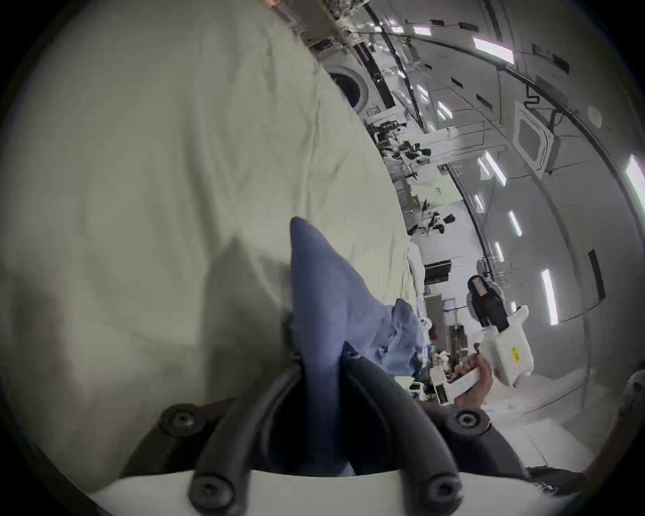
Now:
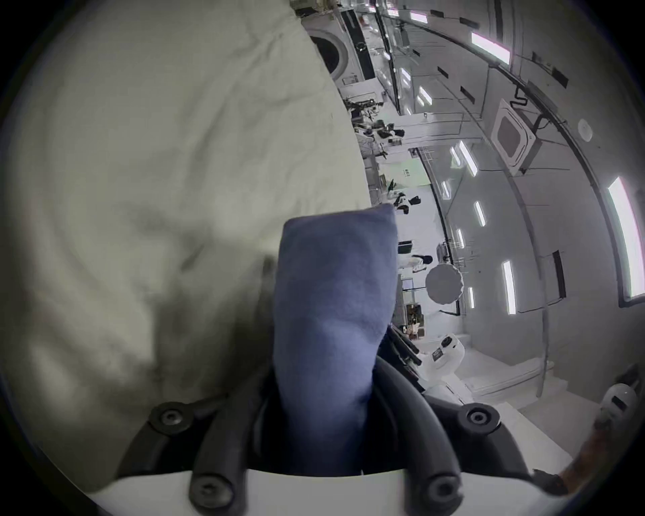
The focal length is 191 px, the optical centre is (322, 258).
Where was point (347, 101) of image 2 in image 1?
[371, 126]
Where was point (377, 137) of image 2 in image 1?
[405, 159]
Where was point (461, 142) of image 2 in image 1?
[486, 152]
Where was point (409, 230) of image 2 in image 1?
[446, 250]
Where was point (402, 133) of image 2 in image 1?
[429, 152]
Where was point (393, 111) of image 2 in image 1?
[417, 130]
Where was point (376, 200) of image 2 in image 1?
[411, 222]
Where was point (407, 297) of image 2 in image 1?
[450, 318]
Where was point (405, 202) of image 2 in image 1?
[440, 221]
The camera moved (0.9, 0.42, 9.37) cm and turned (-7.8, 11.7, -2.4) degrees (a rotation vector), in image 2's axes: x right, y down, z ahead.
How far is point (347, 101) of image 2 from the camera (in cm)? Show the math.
Same point in image 1: (371, 126)
Lens distortion: too large to triangulate
Estimated depth ≈ 523.5 cm
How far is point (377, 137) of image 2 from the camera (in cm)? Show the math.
Same point in image 1: (405, 159)
Lens distortion: too large to triangulate
Estimated depth ≈ 376.0 cm
